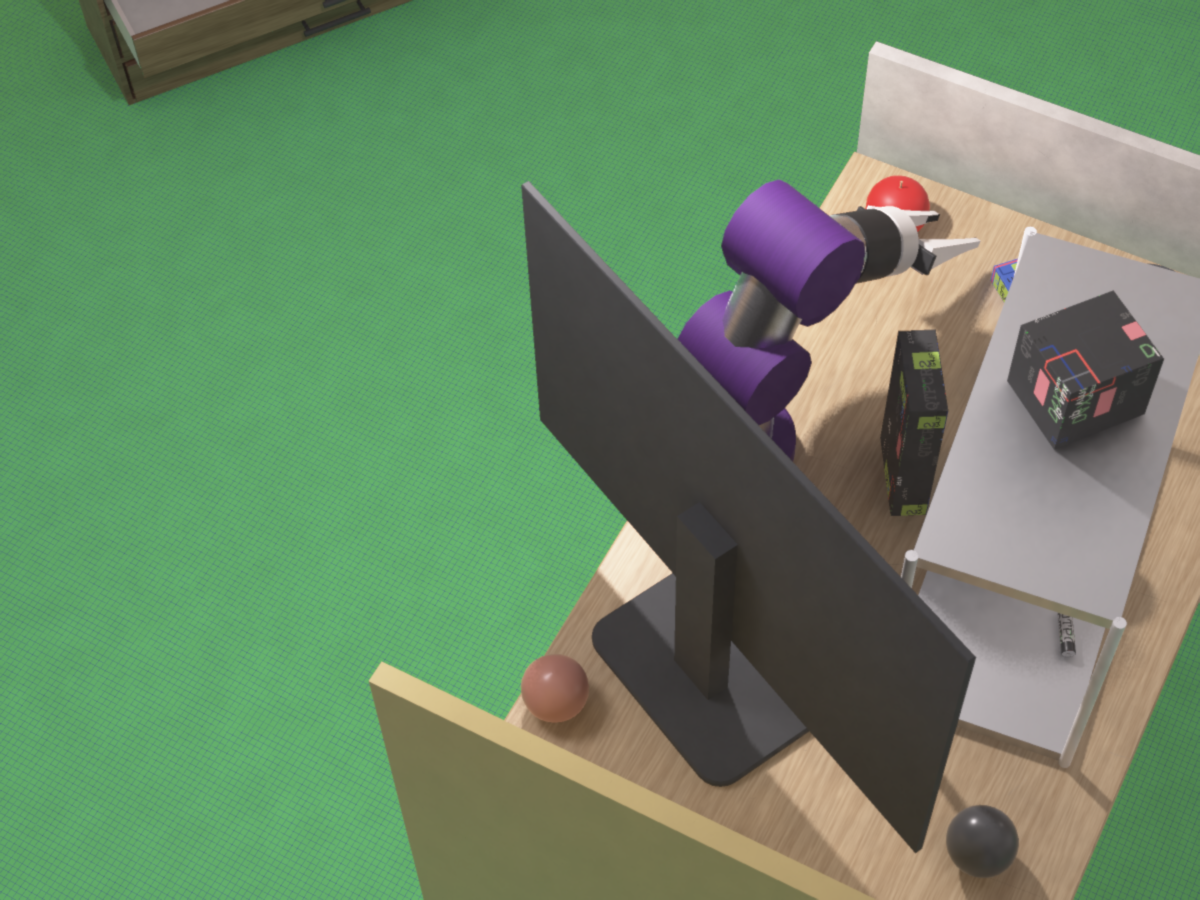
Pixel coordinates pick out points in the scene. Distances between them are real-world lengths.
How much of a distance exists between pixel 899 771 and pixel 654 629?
1.236ft

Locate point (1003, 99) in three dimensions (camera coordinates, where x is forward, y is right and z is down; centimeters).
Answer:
(226.8, 45.4, -39.4)

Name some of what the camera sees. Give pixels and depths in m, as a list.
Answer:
- box [1084, 369]: 1.760 m
- ball [982, 841]: 1.836 m

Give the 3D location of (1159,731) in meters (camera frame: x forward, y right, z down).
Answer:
(2.912, 0.808, 0.406)

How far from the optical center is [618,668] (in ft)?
6.57

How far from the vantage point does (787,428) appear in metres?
2.13

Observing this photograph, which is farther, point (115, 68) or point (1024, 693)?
point (115, 68)

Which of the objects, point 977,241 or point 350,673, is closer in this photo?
point 977,241

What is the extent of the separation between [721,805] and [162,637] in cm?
134.9

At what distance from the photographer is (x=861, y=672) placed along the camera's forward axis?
1.68m

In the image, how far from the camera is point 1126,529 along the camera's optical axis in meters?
1.77

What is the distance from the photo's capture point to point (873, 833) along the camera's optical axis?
1.91 meters

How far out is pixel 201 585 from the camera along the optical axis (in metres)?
3.08

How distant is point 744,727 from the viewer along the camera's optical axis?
196.4 centimetres

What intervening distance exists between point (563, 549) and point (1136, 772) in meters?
0.91

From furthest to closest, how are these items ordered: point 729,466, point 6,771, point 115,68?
point 115,68, point 6,771, point 729,466

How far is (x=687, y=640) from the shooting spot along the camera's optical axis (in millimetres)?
1938

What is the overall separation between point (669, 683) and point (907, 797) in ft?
1.08
